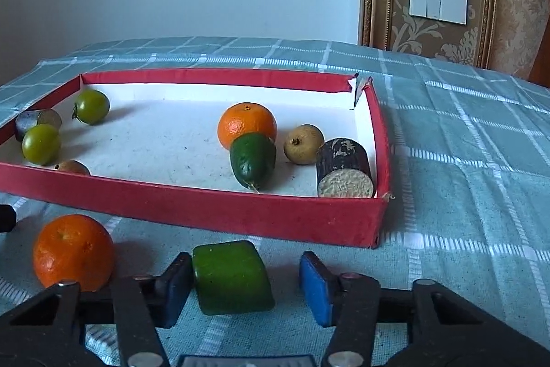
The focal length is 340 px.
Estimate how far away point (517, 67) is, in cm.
79.7
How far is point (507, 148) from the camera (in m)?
0.27
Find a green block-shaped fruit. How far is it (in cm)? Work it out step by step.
Position in the image: (232, 284)
Opposite edges: (194, 283), (267, 274)
Size in pixels = √((267 − 194)² + (283 − 274)²) = 74 px
Physical size ≈ 2.8 cm
Distance from the camera = focal length × physical size ÷ size in pixels = 340 × 2.8 ÷ 74 = 12.9 cm
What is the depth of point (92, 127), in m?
0.31
